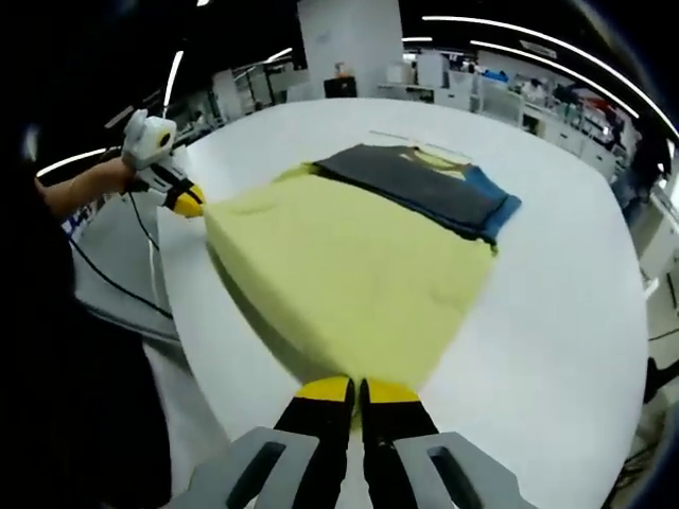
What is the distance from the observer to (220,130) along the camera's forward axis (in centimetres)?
119.5

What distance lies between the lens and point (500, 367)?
14.2 cm

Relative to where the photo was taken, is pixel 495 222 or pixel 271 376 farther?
pixel 495 222

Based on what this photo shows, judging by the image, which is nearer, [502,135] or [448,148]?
[448,148]

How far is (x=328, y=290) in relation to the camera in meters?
0.194

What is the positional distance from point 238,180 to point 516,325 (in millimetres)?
534

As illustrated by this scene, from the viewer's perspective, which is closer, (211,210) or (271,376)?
(271,376)

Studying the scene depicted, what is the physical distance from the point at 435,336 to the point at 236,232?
247 mm

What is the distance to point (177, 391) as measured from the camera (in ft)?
0.531

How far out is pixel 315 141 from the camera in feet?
1.651

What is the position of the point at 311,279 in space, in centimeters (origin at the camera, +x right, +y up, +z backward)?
(-3.7, -0.5, -20.3)

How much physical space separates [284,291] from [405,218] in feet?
0.532

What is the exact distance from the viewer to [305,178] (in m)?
0.352

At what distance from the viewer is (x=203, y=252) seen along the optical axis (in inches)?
10.86

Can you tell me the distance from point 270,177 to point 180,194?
0.195 m

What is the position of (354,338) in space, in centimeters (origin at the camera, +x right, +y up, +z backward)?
(0.2, -4.7, -15.8)

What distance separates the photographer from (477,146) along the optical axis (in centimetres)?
41.9
